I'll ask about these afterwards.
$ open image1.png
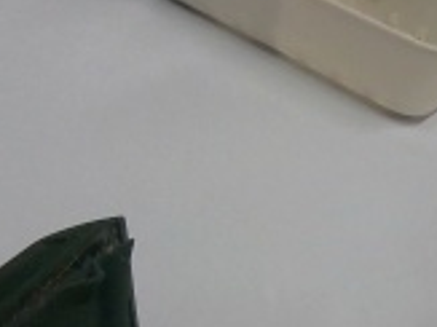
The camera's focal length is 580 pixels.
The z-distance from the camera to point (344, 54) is 35 centimeters.
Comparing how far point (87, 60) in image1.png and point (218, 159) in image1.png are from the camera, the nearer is point (218, 159) in image1.png.
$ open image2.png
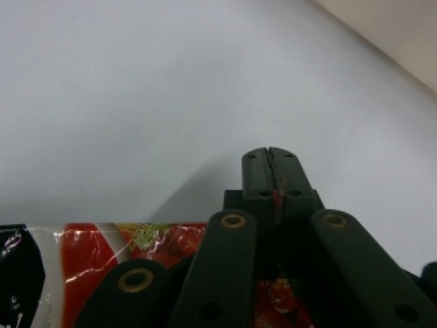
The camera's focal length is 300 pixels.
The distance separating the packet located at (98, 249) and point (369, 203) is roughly 11 centimeters.
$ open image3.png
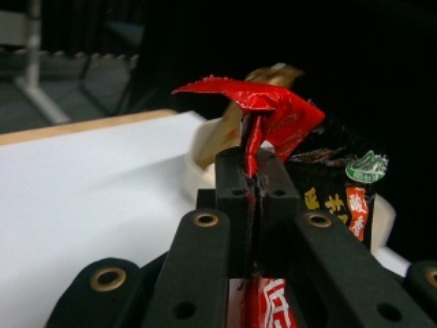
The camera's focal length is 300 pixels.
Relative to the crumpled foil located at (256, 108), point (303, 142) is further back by 4 centimeters.
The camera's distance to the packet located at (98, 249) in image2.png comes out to 9 centimeters.
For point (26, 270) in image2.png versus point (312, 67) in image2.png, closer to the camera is point (26, 270) in image2.png.
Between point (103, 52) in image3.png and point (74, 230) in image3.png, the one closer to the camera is point (74, 230) in image3.png.
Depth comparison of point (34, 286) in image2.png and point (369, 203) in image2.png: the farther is point (369, 203) in image2.png.
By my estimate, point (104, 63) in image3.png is 228 centimeters from the camera.
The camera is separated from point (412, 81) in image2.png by 15 centimeters.
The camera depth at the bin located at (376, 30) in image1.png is 33 centimeters.
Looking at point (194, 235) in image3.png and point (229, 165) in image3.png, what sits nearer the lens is point (194, 235) in image3.png.
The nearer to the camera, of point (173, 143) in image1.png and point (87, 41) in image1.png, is point (173, 143) in image1.png.
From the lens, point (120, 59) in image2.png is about 14 centimeters away.
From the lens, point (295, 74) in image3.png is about 34 centimeters away.
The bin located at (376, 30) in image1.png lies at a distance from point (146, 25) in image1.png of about 15 centimeters.
